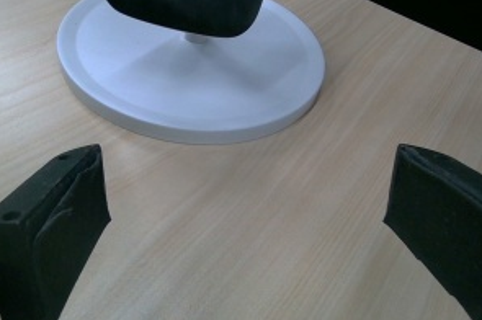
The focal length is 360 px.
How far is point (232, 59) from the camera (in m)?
0.270
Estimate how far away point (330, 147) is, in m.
0.236
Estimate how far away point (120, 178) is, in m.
0.198
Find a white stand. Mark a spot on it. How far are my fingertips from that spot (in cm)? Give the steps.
Where the fingertips would meet: at (242, 164), depth ≈ 11.4 cm
White stand: at (190, 87), depth ≈ 24.1 cm
Forward = object depth - fingertip depth = 24.1 - 11.4 = 12.7 cm
Right of the fingertips ≈ -2.5 cm
Down from the fingertips ≈ -4.4 cm
Distance = √(forward² + right² + down²) = √(12.7² + (-2.5)² + (-4.4)²) = 13.7 cm
